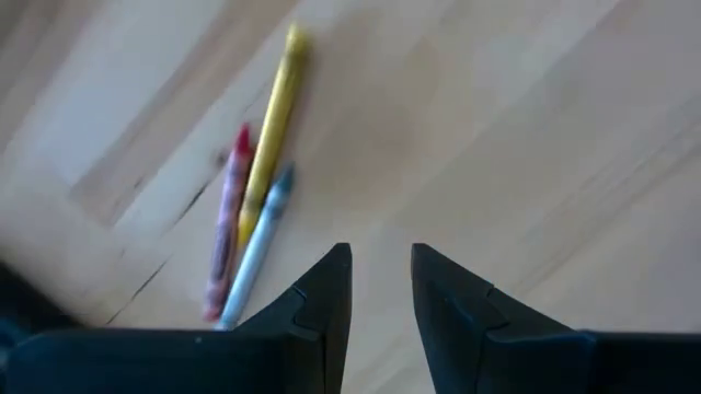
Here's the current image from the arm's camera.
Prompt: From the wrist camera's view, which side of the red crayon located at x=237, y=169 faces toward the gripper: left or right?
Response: right

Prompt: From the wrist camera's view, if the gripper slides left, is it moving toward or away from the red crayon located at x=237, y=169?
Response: toward

